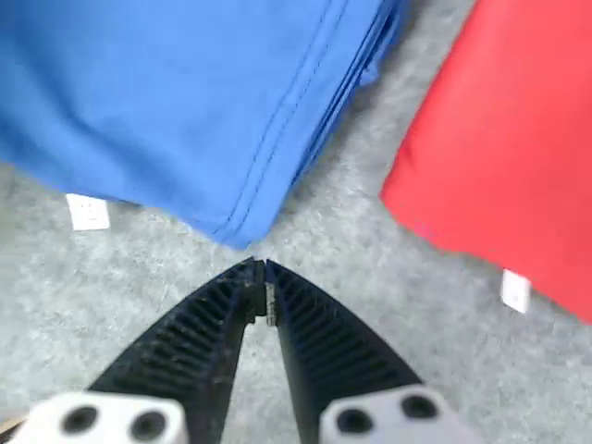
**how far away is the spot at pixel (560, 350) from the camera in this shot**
The distance from the camera to the spot at pixel (560, 350) is 236mm.

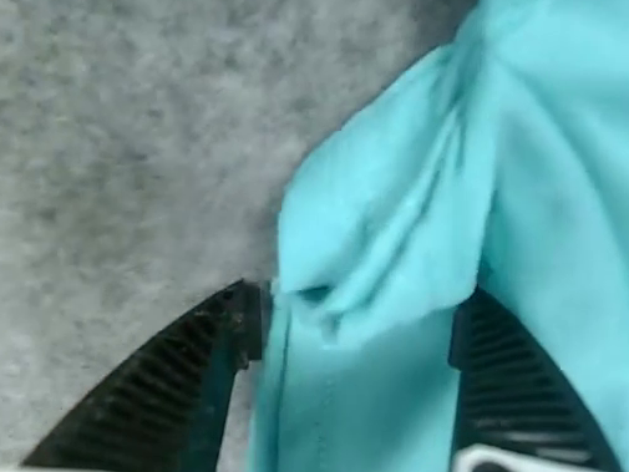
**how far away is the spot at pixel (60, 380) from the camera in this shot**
The distance from the camera to the spot at pixel (60, 380) is 138mm.

